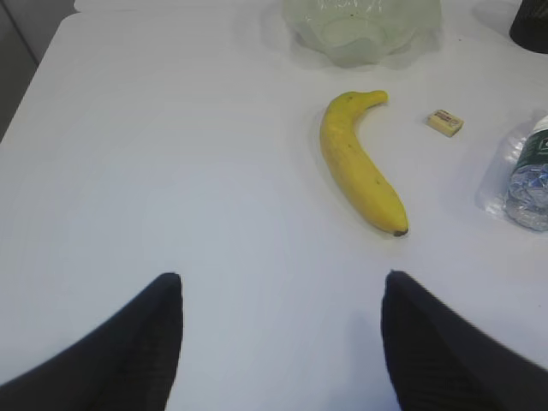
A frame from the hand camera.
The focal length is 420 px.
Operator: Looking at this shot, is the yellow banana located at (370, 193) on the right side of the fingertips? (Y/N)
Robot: Y
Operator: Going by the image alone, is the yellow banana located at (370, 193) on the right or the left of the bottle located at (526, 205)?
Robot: left
